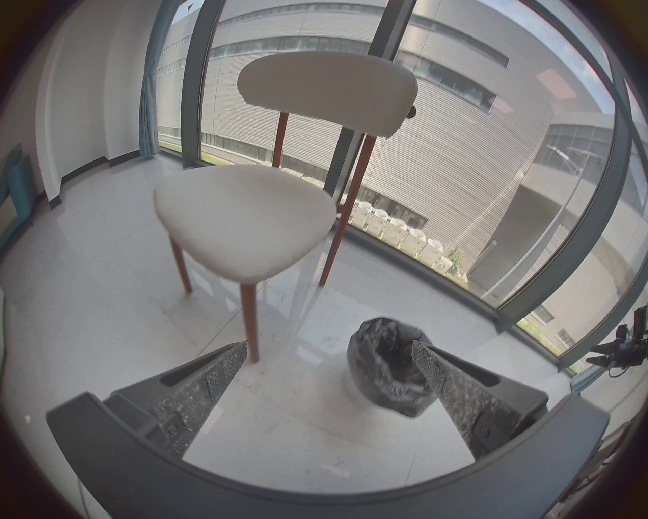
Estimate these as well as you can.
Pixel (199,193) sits 11 inches from the camera.
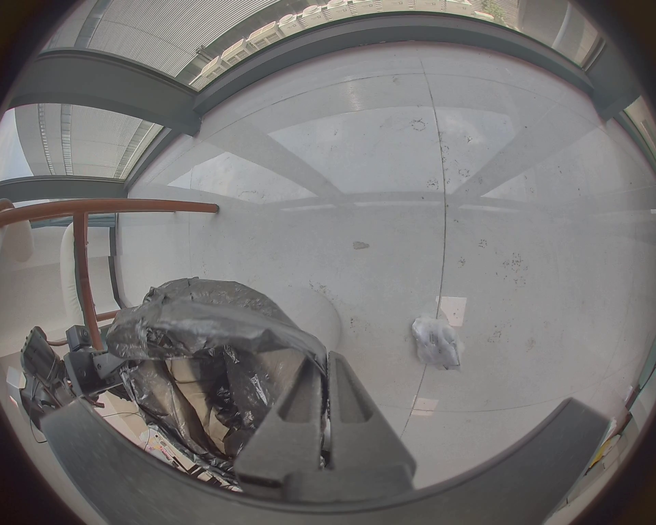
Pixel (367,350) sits 14 inches from the camera.
